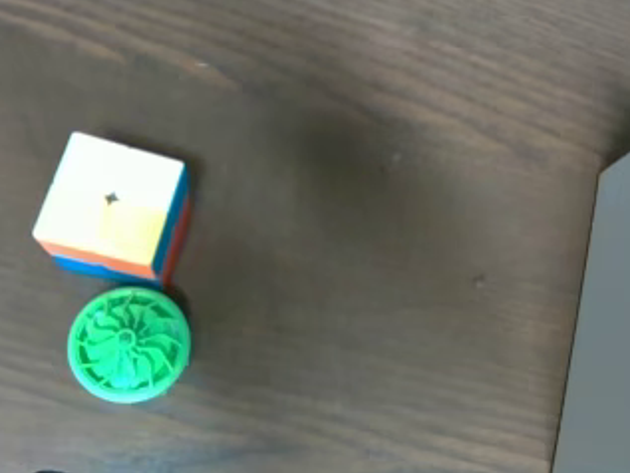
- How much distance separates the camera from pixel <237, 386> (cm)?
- 31.6 centimeters
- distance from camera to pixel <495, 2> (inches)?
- 16.0 inches
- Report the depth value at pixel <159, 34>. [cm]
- 36.8 centimeters
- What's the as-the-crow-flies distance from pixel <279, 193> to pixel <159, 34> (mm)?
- 110 millimeters
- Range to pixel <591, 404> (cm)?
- 30.2 centimeters
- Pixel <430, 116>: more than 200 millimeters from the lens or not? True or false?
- True
